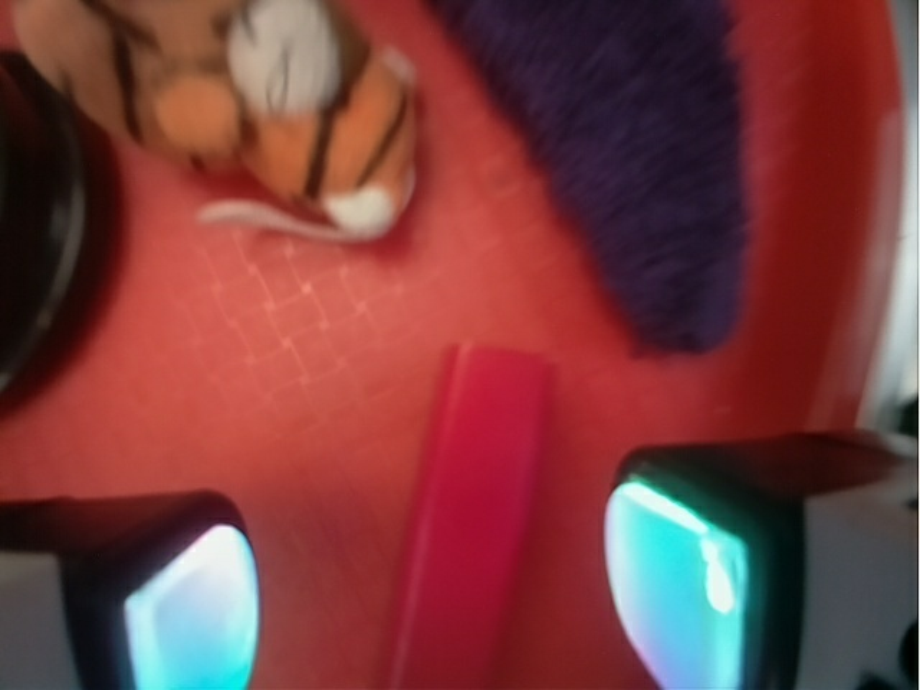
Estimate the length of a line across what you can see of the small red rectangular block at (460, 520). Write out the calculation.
True span ≈ 1.6 cm
Edge pixels: (417, 511), (524, 534)
Span in the image = √((524 - 417)² + (534 - 511)²) = 109 px
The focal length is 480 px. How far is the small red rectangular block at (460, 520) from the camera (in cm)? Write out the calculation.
Depth = focal length × true span / span in the image = 480 × 1.6 / 109 = 7.0 cm
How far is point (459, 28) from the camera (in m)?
0.090
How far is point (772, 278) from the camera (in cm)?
9.6
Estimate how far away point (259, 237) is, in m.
0.096
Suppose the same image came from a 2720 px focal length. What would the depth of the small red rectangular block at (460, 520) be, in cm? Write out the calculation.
Depth = focal length × true span / span in the image = 2720 × 1.6 / 109 = 39.9 cm
